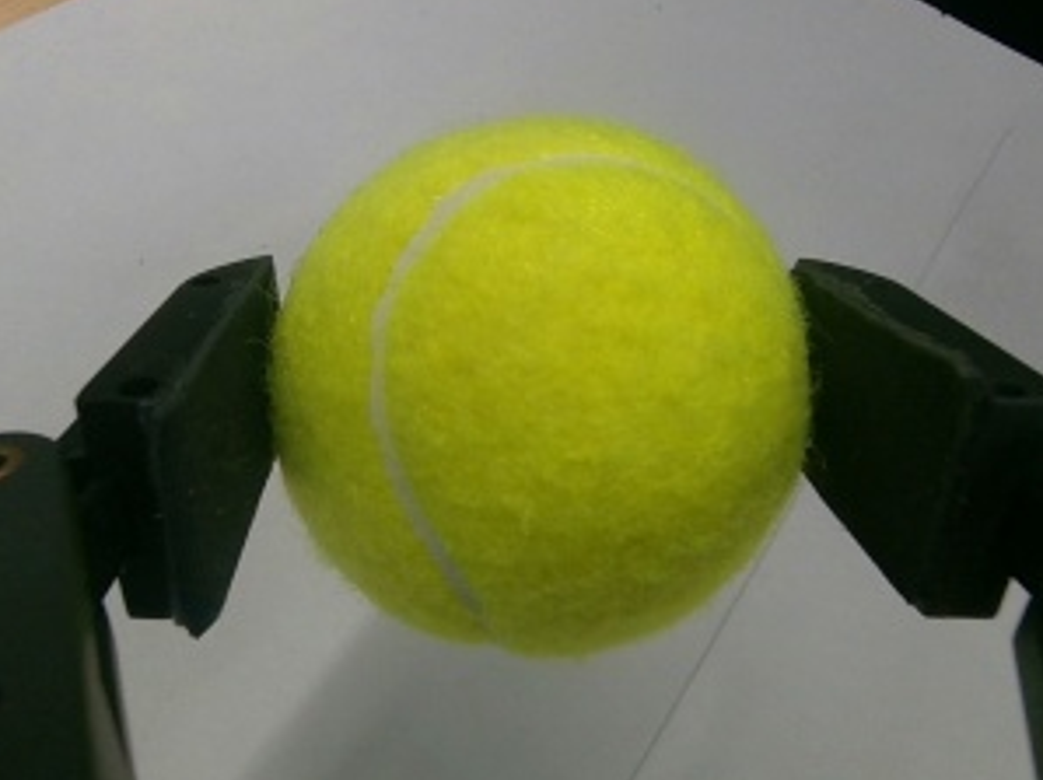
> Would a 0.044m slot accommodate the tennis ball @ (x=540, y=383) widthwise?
no
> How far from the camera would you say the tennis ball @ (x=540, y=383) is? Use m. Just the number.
0.082
